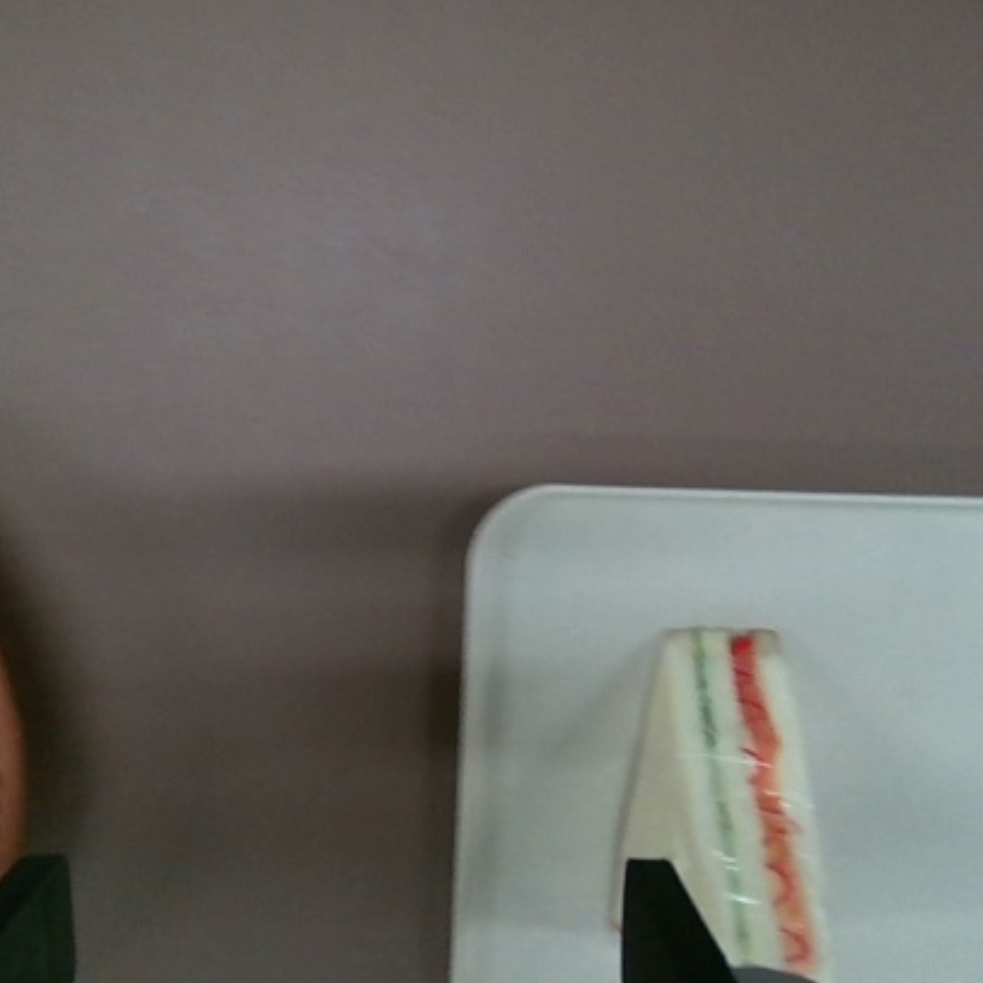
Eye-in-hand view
**Question:** Distance of the sandwich near (733, 798) from the gripper fingertips?
**Answer:** Around 218 mm

